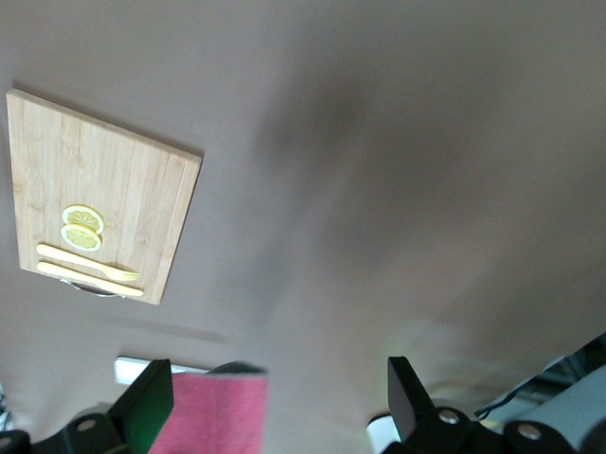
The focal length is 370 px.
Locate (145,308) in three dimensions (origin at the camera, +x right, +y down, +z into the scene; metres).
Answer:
(-0.315, 0.158, 0.718)

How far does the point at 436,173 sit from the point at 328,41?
0.23 metres

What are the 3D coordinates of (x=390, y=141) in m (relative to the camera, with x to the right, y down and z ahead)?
(0.113, -0.116, 0.486)

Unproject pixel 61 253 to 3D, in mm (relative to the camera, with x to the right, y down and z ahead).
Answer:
(-408, 43, 607)

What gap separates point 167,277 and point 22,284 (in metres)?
0.28

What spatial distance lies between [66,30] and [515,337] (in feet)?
2.99

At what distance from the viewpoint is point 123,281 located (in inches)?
25.66

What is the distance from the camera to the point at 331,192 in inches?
21.21

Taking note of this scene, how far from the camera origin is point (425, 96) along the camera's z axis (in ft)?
1.46

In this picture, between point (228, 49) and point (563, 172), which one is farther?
point (563, 172)

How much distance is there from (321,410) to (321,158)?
756mm

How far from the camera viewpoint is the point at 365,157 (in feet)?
1.65

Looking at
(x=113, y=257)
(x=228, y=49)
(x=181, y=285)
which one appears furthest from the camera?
(x=181, y=285)

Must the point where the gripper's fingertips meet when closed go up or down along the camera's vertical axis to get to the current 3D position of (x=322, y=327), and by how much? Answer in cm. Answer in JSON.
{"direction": "down", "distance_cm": 14.2}

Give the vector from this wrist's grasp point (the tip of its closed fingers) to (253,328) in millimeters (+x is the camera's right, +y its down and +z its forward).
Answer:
(-96, 146, 589)

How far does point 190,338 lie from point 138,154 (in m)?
0.45

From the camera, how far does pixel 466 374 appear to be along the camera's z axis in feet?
2.82

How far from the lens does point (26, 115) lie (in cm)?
45.4

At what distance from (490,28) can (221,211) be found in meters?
0.42

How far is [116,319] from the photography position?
743 millimetres

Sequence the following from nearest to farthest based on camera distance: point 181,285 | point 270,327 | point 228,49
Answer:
point 228,49, point 181,285, point 270,327

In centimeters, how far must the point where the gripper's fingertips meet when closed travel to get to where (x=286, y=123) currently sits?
36.6

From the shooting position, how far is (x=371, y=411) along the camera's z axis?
38.76 inches

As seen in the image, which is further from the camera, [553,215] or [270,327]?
[270,327]

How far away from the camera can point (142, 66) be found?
43.0 centimetres

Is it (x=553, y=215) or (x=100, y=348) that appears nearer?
(x=553, y=215)

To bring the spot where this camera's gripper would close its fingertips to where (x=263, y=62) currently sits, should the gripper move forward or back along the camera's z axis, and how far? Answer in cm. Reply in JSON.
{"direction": "forward", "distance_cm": 26.2}
